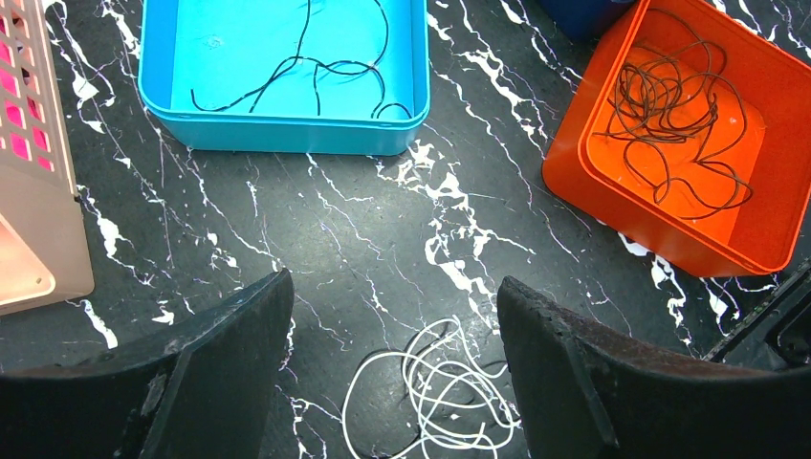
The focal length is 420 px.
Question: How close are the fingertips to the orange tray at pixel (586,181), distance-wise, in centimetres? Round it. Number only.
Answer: 22

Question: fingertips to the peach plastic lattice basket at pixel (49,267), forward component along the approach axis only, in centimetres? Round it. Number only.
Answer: 5

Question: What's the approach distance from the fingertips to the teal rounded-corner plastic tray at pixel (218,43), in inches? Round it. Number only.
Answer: 9

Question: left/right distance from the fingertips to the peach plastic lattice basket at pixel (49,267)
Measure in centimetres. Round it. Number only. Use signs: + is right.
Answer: -20

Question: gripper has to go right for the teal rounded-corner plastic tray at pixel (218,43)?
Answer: no

